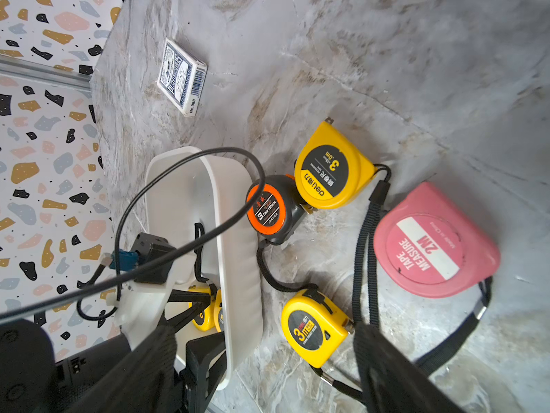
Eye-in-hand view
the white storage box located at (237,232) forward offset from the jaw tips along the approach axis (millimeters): 132
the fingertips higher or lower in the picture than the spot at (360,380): higher
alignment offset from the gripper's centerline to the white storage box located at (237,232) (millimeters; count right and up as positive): -30, -38
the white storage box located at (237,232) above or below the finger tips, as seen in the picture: above
